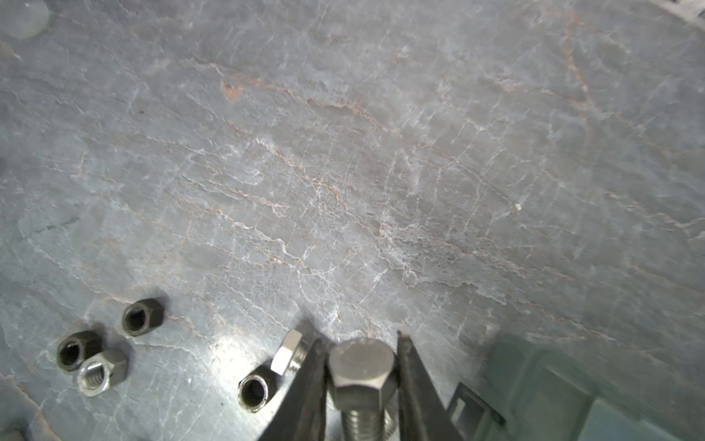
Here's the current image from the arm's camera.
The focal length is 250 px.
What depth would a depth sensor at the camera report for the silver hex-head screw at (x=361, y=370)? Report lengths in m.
0.080 m
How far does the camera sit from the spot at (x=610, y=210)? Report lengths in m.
0.166 m
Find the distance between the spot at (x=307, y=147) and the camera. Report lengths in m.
0.192 m
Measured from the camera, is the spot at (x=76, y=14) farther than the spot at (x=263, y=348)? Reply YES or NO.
YES
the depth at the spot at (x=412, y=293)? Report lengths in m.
0.167 m
